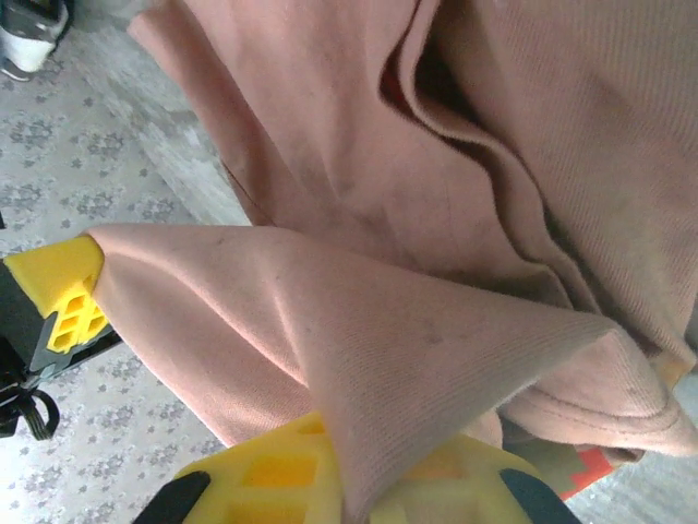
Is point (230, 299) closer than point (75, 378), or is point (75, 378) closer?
point (230, 299)

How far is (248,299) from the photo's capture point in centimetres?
12.6

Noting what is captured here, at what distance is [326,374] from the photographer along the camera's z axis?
8.4cm

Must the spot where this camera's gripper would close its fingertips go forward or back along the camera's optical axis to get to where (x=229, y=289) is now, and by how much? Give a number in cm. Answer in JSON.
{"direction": "forward", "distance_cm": 3.9}

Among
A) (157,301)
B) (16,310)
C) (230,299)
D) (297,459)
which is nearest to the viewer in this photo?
(297,459)

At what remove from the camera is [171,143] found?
0.416 m

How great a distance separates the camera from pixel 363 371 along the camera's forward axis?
0.078 m

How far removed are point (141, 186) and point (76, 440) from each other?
0.407m

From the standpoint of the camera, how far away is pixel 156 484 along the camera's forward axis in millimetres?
739

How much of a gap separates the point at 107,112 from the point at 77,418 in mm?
463

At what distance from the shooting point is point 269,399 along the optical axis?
125 millimetres

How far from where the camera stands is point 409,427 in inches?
2.61

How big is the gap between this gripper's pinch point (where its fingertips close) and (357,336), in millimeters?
22

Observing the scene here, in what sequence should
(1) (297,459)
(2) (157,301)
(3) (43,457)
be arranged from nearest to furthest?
(1) (297,459)
(2) (157,301)
(3) (43,457)

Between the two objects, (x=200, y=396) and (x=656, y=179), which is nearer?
(x=656, y=179)

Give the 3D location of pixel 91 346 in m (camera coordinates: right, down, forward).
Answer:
(-0.154, 0.050, 0.250)

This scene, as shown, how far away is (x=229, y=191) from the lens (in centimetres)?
36.8

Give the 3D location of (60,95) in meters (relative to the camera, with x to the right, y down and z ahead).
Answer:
(-0.392, -0.226, 0.570)

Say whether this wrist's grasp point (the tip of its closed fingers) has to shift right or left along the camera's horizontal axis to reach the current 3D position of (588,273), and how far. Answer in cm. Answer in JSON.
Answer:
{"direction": "right", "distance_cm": 5.9}

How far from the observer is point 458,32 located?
0.098 m

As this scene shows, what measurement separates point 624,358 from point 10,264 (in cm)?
24.4

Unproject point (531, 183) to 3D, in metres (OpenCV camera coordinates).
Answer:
(0.043, -0.019, 0.102)

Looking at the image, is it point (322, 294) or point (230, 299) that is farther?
point (230, 299)

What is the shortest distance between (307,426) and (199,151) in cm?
32.6

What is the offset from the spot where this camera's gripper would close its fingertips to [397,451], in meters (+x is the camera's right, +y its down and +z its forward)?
(0.006, -0.007, -0.029)

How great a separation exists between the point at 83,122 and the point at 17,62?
0.813 feet

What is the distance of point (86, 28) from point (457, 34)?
1.299 ft
